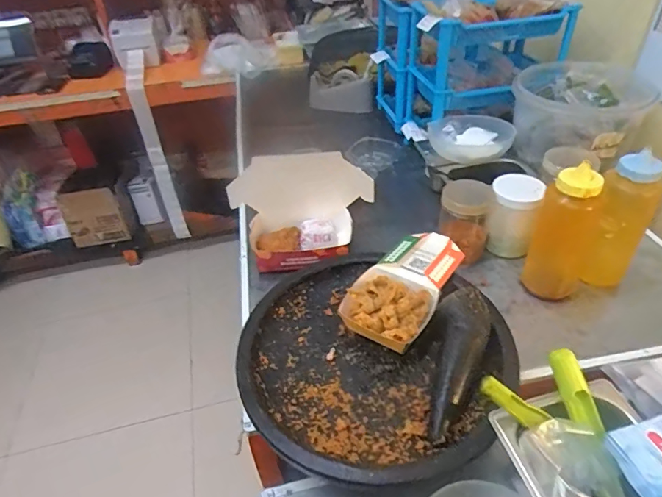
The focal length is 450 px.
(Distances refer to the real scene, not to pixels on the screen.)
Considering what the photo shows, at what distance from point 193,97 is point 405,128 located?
83.1 cm

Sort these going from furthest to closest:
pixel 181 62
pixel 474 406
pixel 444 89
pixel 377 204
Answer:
pixel 181 62 > pixel 377 204 > pixel 444 89 > pixel 474 406

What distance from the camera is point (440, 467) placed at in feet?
1.617

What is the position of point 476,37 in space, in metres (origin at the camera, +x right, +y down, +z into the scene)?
(0.290, -0.420, 0.898)

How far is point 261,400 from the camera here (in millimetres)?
569

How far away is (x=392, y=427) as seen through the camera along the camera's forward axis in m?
0.551

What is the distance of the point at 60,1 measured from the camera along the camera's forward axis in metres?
1.255

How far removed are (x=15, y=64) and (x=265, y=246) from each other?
1112 millimetres

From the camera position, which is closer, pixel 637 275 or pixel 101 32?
pixel 637 275

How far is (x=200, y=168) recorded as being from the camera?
2.131 meters

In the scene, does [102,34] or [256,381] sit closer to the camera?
[256,381]

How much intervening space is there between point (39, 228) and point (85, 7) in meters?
0.810

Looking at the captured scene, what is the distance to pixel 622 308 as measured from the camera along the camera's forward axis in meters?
0.727

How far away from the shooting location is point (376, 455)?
521mm

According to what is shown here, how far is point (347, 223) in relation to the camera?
0.909m

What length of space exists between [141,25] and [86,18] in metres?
0.156

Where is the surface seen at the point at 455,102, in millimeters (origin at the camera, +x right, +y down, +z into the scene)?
(267, -314, 971)

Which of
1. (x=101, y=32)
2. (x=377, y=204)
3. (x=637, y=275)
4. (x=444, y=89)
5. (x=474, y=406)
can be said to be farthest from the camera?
(x=101, y=32)

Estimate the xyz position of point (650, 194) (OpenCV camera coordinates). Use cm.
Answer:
(46.3, -7.8, 65.3)

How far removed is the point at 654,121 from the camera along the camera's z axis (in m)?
0.890

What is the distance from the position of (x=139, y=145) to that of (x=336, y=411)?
1.504 m

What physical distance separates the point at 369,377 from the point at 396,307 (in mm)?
104

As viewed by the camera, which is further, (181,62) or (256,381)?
(181,62)
